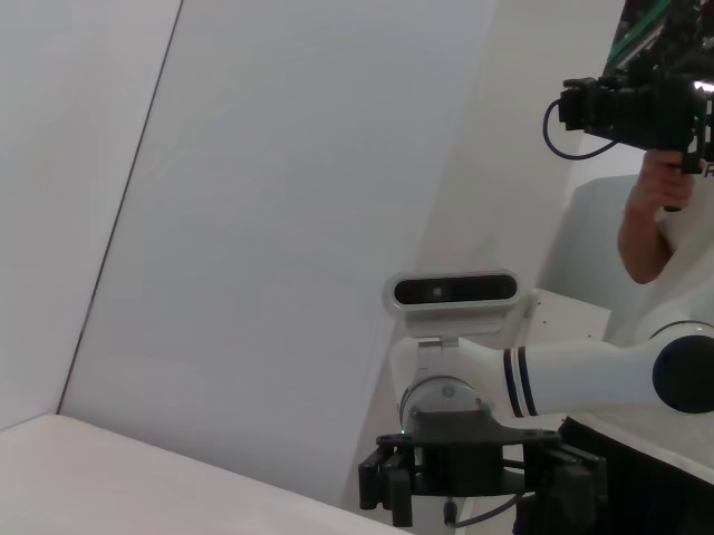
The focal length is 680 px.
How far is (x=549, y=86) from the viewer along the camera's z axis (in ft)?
5.83

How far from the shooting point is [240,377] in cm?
87.5

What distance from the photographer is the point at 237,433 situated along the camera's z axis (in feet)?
2.86

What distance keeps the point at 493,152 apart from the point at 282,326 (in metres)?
1.07

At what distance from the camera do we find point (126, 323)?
0.88 metres

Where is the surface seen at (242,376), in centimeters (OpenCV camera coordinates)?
(-13.7, 13.6, 87.5)

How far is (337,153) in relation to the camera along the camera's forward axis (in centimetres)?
89.2

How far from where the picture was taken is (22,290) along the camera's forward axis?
2.348ft

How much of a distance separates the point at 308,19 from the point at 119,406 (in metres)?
0.56

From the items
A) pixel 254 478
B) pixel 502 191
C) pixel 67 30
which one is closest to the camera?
pixel 67 30

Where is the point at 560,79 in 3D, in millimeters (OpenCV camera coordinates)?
(548, -498, 1779)

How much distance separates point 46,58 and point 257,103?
29.8cm

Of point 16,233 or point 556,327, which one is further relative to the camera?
point 556,327

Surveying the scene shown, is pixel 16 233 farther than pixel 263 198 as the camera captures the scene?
No

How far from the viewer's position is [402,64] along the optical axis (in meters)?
0.90

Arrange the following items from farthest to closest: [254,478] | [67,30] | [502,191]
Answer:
[502,191]
[254,478]
[67,30]

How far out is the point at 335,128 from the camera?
89.3 centimetres

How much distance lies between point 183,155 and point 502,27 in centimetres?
119.5

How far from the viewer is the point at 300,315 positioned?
0.88 m

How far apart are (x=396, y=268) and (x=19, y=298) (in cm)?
43.9

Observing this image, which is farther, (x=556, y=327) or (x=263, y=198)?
(x=556, y=327)

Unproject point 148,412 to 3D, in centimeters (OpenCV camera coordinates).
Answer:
(-25.5, 18.2, 87.1)

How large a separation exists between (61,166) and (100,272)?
188 millimetres
